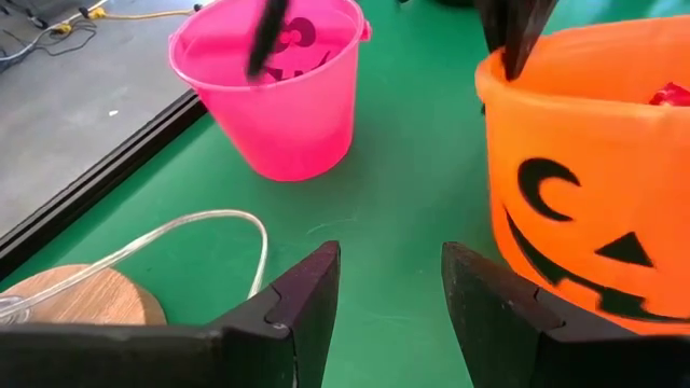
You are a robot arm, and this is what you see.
depth of pixel (484, 302): 7.6 cm.
excess range of pixel (87, 141) relative to pixel (404, 71): 132.9 cm.
d(pixel (404, 71), pixel (442, 120)): 8.9 cm.
